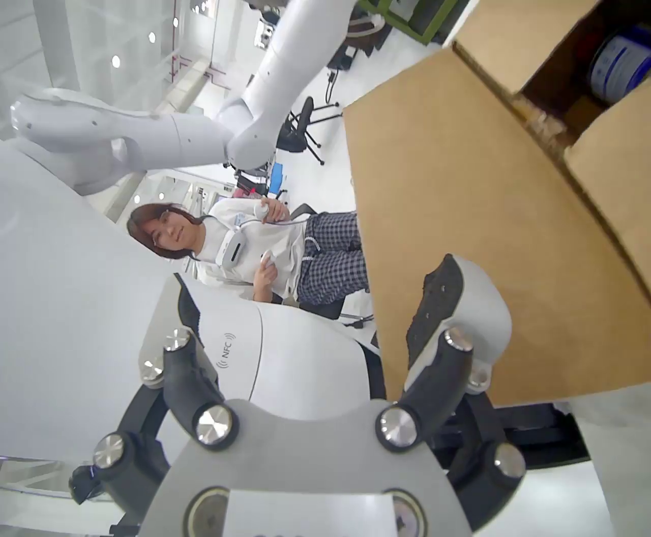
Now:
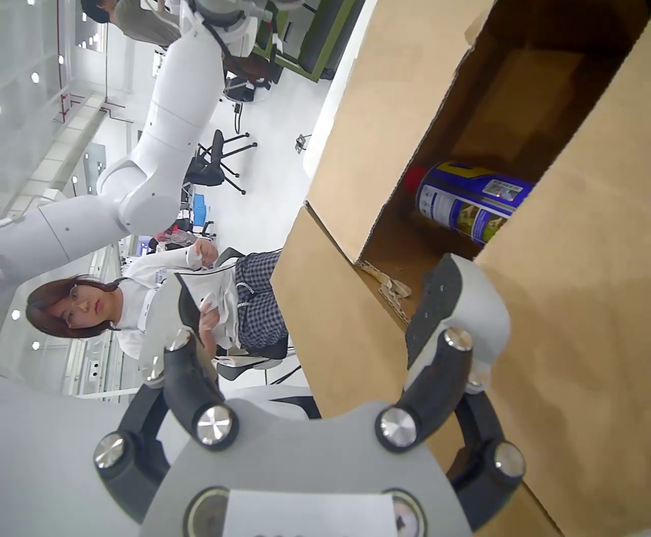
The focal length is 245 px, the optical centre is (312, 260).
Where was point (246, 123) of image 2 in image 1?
[338, 93]
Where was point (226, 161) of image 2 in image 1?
[311, 129]
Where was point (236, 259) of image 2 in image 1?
[308, 215]
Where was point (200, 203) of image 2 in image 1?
[278, 172]
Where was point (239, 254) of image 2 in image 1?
[312, 211]
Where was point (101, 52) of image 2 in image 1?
[211, 18]
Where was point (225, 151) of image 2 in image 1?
[312, 119]
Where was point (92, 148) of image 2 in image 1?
[193, 110]
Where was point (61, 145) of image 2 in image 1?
[168, 104]
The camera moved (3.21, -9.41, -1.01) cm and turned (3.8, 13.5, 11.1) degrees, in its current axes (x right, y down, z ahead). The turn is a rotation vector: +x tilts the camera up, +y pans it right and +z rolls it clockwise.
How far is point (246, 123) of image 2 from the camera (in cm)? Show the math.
Match in image 1: (338, 93)
Lens distortion: small
Corrected for the turn = (338, 93) rotated by (-3.8, -13.5, -11.1) degrees = (250, 117)
Disparity in y = 117 − 123 = -6 px, too small to triangulate
Estimated depth ≈ 304.3 cm
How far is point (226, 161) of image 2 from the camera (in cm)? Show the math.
Match in image 1: (311, 129)
Lens distortion: small
Corrected for the turn = (311, 129) rotated by (-3.8, -13.5, -11.1) degrees = (229, 153)
Disparity in y = 153 − 161 = -8 px, too small to triangulate
Estimated depth ≈ 324.7 cm
